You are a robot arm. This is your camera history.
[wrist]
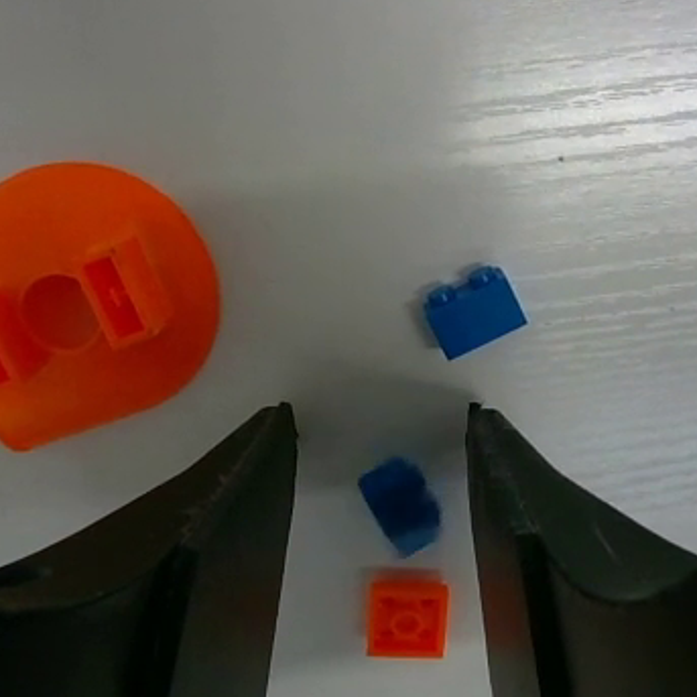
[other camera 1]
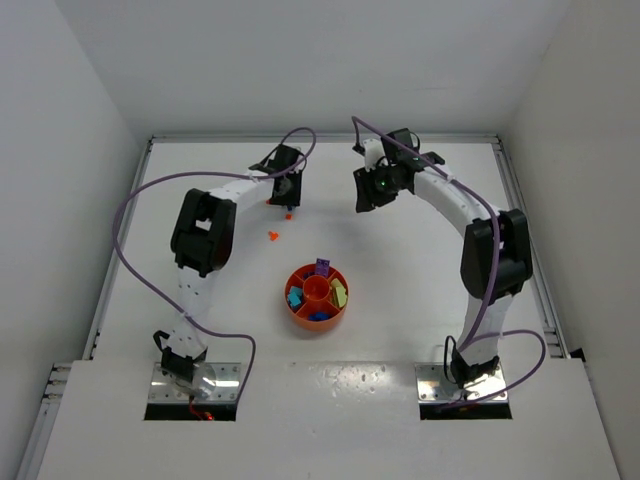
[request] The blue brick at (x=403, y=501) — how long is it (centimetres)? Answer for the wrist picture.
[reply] Approximately 1.8 cm
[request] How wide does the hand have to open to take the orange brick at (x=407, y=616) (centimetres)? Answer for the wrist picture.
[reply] Approximately 1.7 cm
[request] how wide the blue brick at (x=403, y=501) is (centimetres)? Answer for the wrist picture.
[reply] Approximately 1.2 cm
